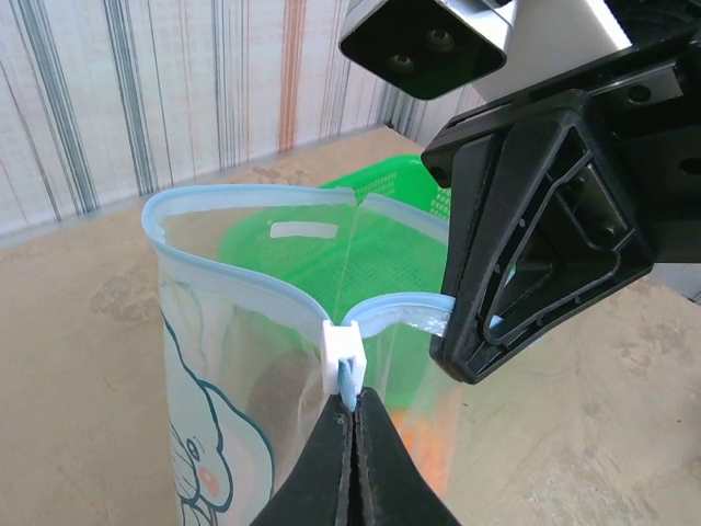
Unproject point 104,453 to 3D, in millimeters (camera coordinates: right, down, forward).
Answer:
(-199, 159, 348)

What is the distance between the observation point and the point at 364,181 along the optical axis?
559 mm

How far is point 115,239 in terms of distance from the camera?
53.2 cm

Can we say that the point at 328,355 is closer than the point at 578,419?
Yes

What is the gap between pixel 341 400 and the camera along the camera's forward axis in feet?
0.274

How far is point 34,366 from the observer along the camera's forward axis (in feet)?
1.288

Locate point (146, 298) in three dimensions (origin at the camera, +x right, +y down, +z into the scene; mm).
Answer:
(-221, 43, 471)

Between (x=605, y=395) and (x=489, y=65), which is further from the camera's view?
(x=605, y=395)

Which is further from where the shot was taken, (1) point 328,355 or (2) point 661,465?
(2) point 661,465

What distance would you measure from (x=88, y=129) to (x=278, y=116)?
0.308 m

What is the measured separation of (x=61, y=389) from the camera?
14.97 inches

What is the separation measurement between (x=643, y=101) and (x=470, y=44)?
0.052 meters

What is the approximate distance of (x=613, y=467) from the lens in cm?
41.4

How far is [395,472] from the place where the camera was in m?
0.062

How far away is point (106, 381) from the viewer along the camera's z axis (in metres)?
0.393

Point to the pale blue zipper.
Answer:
(246, 287)

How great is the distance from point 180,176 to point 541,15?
0.623 meters

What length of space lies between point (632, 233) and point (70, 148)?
0.600 meters
